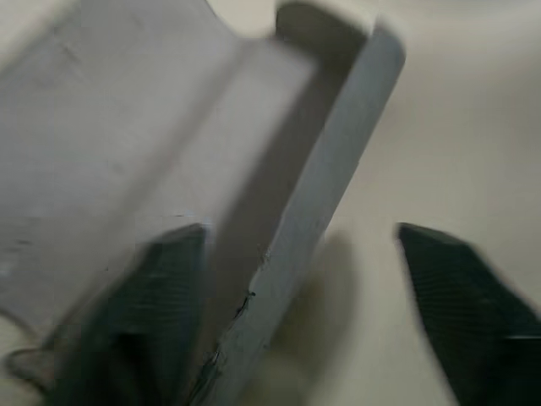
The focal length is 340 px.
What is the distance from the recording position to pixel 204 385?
7.2 cm

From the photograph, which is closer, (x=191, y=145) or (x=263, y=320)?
(x=263, y=320)

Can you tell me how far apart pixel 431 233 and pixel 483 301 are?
0.027 metres

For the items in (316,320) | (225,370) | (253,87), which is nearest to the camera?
(225,370)

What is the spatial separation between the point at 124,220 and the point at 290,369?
71 mm

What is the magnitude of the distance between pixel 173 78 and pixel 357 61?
0.261 ft

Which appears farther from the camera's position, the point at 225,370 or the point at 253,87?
the point at 253,87

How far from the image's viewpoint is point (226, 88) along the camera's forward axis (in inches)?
5.85

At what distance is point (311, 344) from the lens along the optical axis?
4.18 inches

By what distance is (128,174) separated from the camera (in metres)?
0.118

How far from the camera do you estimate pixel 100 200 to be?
0.110 m

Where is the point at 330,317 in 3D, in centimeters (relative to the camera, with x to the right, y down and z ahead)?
(2.0, 3.7, 10.9)

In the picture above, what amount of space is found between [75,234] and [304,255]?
0.070m

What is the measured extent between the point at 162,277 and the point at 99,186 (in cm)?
6.0

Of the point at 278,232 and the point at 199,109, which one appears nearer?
the point at 278,232

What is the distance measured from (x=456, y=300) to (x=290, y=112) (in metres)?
0.101

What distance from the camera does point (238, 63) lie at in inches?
6.12

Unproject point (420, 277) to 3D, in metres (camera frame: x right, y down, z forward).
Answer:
(0.040, 0.020, 0.088)

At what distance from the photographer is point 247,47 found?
0.160 metres

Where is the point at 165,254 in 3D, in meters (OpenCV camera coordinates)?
(-0.024, 0.011, 0.074)

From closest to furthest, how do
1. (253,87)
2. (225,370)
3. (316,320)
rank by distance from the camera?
(225,370)
(316,320)
(253,87)

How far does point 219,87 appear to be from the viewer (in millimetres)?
148

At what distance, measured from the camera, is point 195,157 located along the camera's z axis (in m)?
0.131
